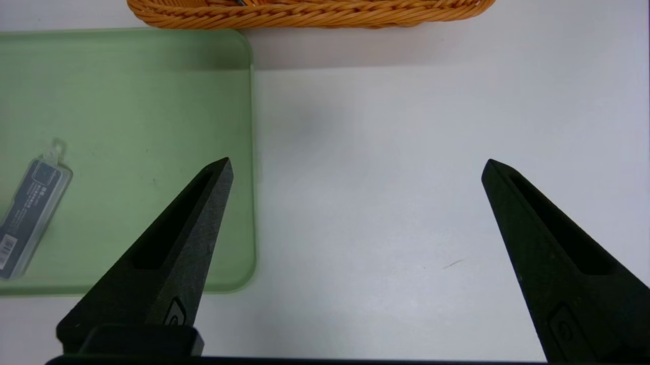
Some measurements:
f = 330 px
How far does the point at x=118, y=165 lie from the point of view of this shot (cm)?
about 33.8 centimeters

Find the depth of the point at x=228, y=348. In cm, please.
about 33.9 centimeters

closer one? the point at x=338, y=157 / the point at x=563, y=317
the point at x=563, y=317

